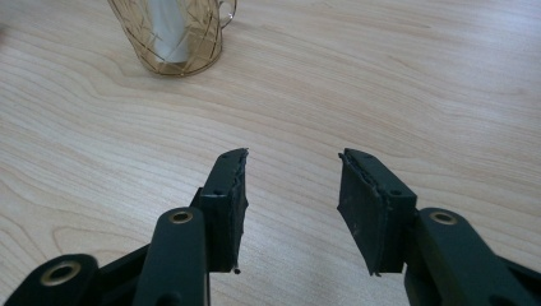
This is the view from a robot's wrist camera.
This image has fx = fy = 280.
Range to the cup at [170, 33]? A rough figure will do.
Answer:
8 inches.
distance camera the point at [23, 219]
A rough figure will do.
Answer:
6 inches.
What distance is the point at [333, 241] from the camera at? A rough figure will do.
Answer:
6 inches.
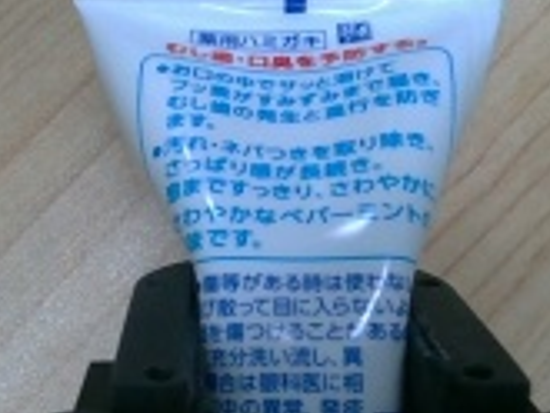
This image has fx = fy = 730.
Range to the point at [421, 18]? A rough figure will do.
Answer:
4 inches.
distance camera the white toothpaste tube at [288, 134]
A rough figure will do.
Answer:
4 inches.
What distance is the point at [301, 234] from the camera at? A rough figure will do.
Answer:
3 inches.
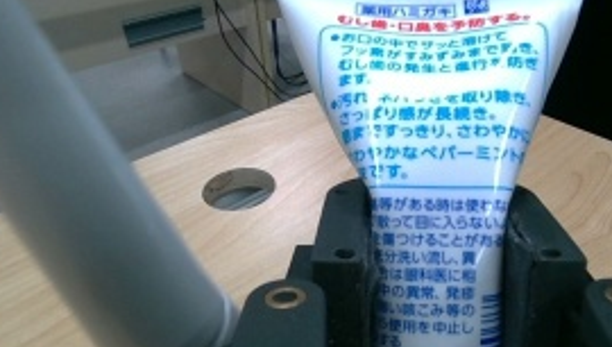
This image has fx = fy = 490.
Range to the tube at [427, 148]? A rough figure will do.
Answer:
3 inches.
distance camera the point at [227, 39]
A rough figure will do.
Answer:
58 inches.
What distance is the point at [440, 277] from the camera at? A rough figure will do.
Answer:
3 inches.
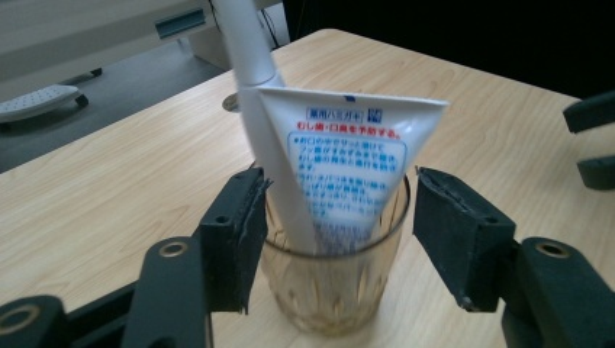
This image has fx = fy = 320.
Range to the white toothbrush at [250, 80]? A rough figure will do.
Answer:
5 inches.
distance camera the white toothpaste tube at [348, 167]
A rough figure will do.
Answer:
5 inches.
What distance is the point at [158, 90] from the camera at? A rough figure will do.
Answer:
63 inches.
